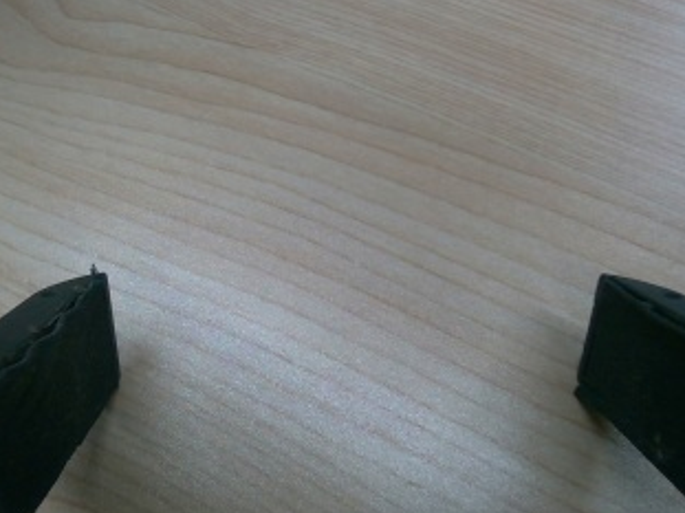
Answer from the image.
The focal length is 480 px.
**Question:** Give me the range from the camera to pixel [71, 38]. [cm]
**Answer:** Pixel [71, 38] sits about 14 centimeters away.

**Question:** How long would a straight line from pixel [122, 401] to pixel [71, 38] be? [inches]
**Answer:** Around 4 inches.

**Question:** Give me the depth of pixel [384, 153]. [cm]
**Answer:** Estimated at 12 centimeters.

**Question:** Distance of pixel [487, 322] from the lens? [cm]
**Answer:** Its depth is about 10 centimeters.

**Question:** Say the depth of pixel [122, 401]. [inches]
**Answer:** I'd estimate 4 inches.

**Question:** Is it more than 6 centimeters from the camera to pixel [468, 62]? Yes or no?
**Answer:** yes

